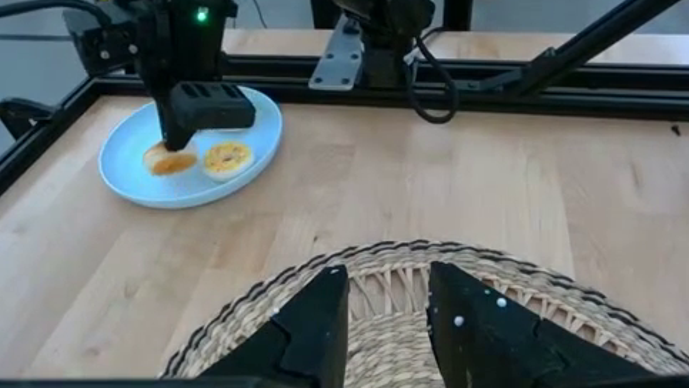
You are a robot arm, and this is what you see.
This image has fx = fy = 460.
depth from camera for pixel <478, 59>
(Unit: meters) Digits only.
0.559
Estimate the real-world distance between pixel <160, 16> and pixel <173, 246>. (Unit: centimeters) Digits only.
18.4
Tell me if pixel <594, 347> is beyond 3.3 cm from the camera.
yes
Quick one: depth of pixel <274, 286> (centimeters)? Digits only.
34.8
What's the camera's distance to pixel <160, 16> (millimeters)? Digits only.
330
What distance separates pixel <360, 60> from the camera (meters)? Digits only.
0.534
